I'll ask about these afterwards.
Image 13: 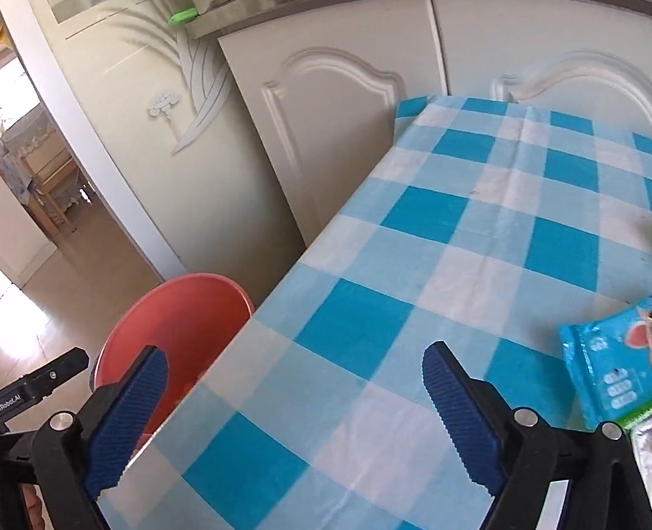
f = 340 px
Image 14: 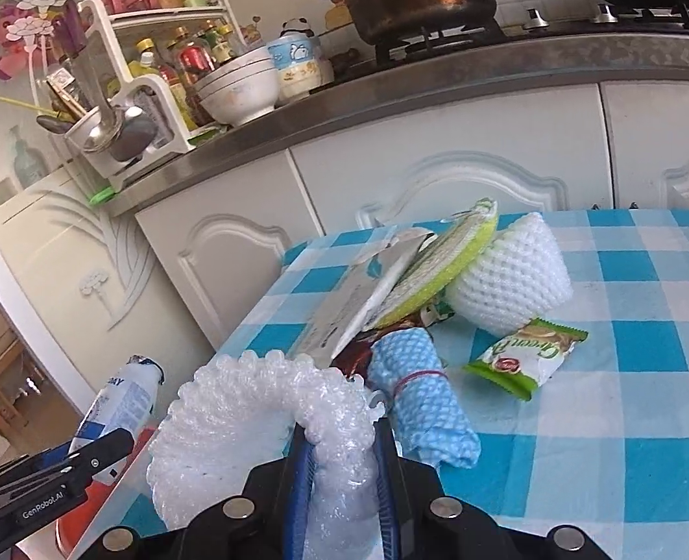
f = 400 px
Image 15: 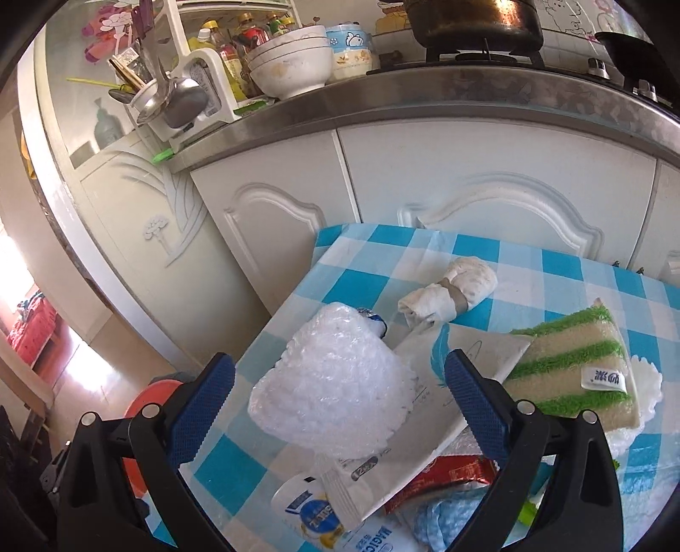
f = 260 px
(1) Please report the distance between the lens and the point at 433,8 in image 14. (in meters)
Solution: 0.497
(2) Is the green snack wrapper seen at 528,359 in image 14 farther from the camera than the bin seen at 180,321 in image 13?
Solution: No
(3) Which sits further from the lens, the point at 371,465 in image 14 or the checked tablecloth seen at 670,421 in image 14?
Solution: checked tablecloth seen at 670,421 in image 14
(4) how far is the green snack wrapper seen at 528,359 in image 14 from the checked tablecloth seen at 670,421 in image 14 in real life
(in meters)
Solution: 0.108
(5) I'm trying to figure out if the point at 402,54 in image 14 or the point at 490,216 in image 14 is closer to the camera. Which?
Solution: point at 490,216 in image 14
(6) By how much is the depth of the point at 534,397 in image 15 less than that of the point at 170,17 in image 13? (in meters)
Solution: 0.392
